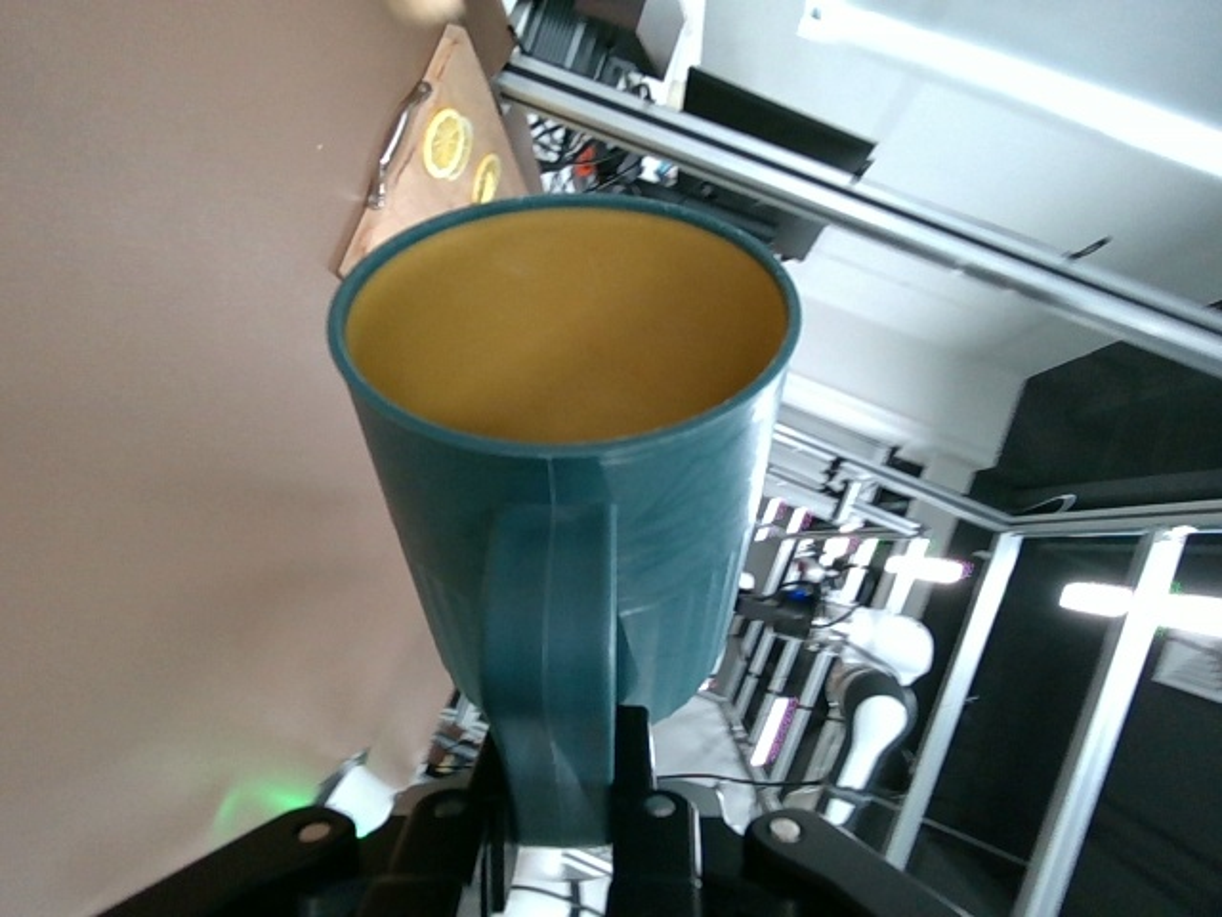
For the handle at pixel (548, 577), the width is 1.7cm.
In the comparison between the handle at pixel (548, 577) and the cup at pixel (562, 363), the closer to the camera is the handle.
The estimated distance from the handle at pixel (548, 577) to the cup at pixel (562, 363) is 8.1cm.
